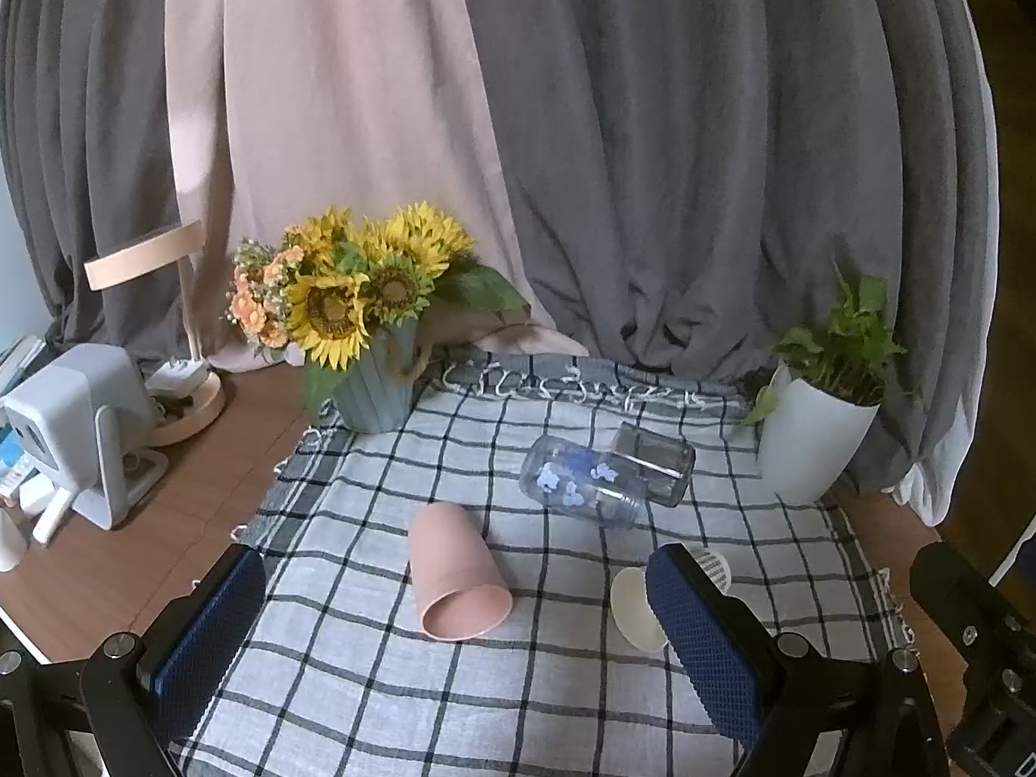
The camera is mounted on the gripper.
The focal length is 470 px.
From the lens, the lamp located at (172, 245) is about 46.0 cm away.
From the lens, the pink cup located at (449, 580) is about 32.3 cm away.
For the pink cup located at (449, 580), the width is 6.6 cm.
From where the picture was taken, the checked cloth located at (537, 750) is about 26.6 cm away.
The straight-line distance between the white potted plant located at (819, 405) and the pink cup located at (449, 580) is 40.2 cm.
